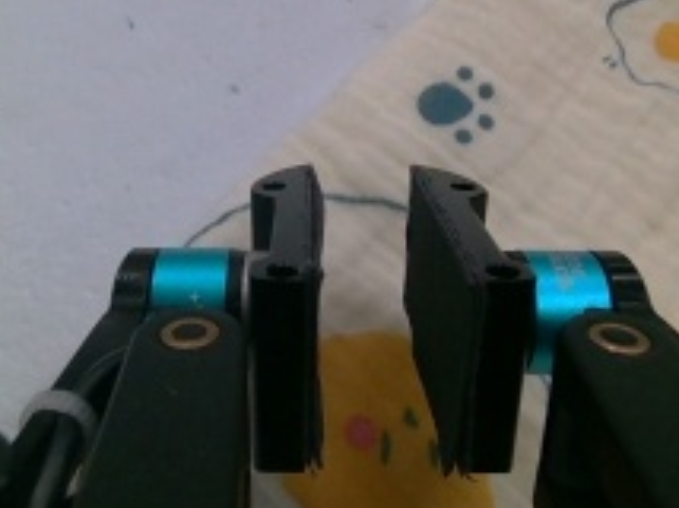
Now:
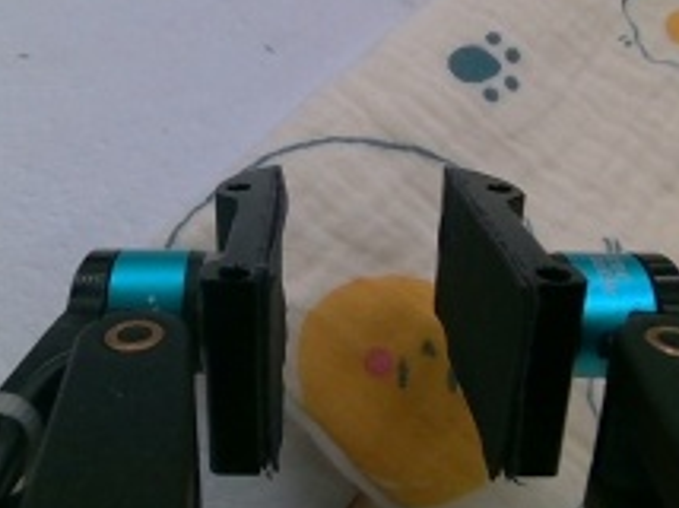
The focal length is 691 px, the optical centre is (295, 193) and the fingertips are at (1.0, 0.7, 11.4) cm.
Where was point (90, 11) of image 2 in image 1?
[49, 58]
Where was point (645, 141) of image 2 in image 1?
[631, 175]
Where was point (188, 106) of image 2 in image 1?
[151, 159]
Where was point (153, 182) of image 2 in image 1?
[117, 245]
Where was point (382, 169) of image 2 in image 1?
[350, 226]
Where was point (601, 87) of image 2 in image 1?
[583, 117]
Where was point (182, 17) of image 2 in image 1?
[143, 59]
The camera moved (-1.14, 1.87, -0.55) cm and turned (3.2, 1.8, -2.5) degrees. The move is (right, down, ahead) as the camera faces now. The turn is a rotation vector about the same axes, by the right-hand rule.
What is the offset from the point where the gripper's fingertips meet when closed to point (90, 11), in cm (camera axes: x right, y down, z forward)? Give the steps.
Match in image 1: (49, 58)
Lens distortion: small
With the camera's turn undone = (49, 58) rotated by (-3.2, -1.8, 2.5) degrees = (32, 85)
Shift in y = 85 - 11 = 74 px
Pixels from centre = 85 - 193 = -108 px
Depth = (focal length * move down - pixels from centre * move ahead) / shift = (691 * 1.87 - (-108) * (-0.55)) / 74 = (1292.17 - 59.4) / 74 = 1232.77 / 74 = 16.7 cm
Right of the camera = (x - centre x) * depth / focal length = (90 - 295) * 16.7 / 691 = -5.0 cm
Down from the camera = (y - centre y) * depth / focal length = (11 - 193) * 16.7 / 691 = -4.4 cm
From the fingertips = (right, down, depth) - fingertips = (-5.0, -4.4, 16.7) - (1.0, 0.7, 11.4) = (-6.0, -5.1, 5.3) cm
Is that point where the fingertips would close? no
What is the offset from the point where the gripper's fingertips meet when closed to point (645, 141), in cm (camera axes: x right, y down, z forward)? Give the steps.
Match in image 1: (631, 175)
Lens distortion: small
With the camera's turn undone = (631, 175) rotated by (-3.2, -1.8, 2.5) degrees = (604, 228)
Shift in y = 228 - 141 = 87 px
Pixels from centre = 228 - 193 = 35 px
Depth = (focal length * move down - pixels from centre * move ahead) / shift = (691 * 1.87 - 35 * (-0.55)) / 87 = (1292.17 - (-19.25)) / 87 = 1311.42 / 87 = 15.1 cm
Right of the camera = (x - centre x) * depth / focal length = (645 - 295) * 15.1 / 691 = 7.6 cm
Down from the camera = (y - centre y) * depth / focal length = (141 - 193) * 15.1 / 691 = -1.1 cm
From the fingertips = (right, down, depth) - fingertips = (7.6, -1.1, 15.1) - (1.0, 0.7, 11.4) = (6.6, -1.8, 3.7) cm
Is that point where the fingertips would close? no
